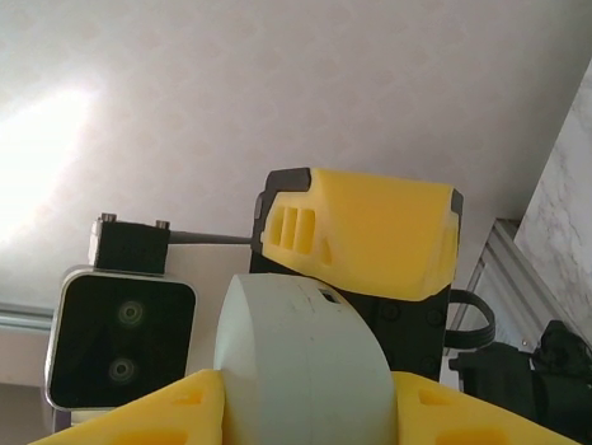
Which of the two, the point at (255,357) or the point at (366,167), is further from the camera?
point at (366,167)
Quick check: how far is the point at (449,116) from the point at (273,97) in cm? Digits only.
23.9
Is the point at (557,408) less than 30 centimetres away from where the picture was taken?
nope
